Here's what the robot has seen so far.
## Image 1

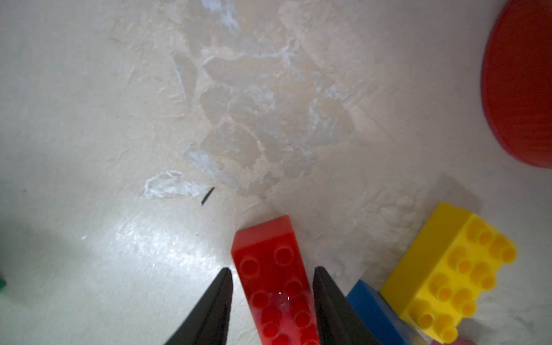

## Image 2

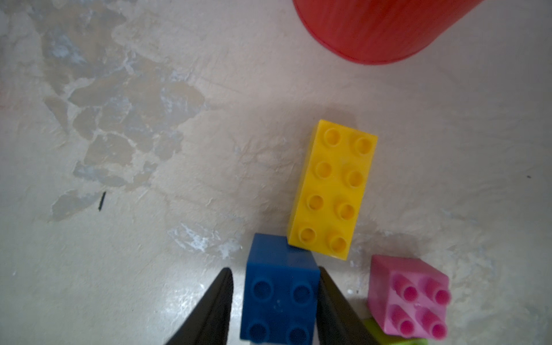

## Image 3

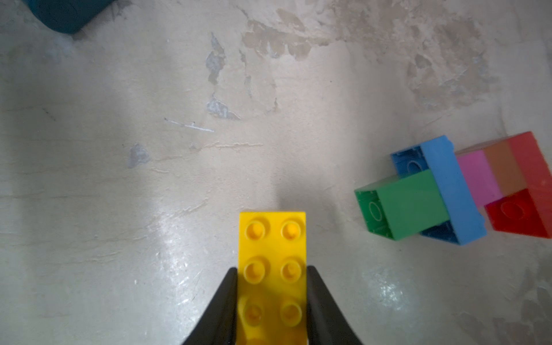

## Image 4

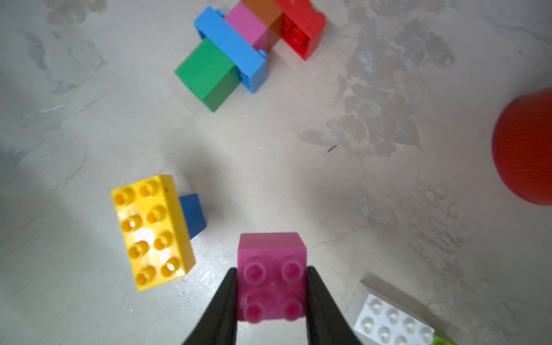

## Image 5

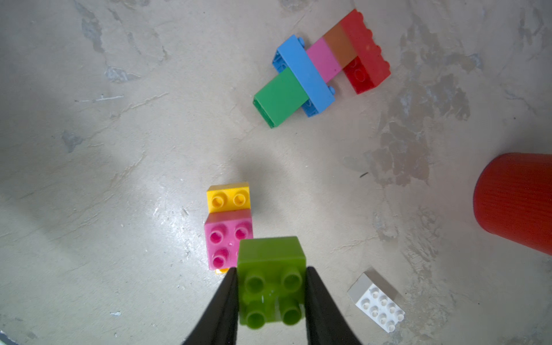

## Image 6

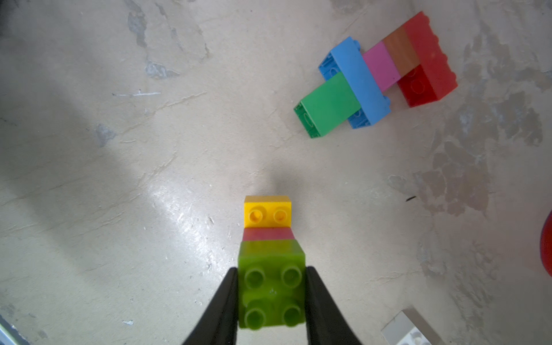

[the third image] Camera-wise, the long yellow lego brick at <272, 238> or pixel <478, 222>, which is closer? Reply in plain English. Should be the long yellow lego brick at <272, 238>.
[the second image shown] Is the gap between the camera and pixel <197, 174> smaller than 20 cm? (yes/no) Yes
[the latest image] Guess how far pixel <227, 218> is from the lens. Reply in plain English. It's roughly 18.8 cm from the lens.
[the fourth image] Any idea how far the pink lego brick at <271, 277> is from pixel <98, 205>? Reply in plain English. 19.2 cm
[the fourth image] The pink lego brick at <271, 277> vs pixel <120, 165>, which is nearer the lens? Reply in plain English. Pretty sure it's the pink lego brick at <271, 277>.
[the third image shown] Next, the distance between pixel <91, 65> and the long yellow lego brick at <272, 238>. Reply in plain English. My estimate is 19.4 cm.
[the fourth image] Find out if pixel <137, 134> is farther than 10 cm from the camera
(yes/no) Yes
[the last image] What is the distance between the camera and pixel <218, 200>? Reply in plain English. 18.5 cm from the camera.
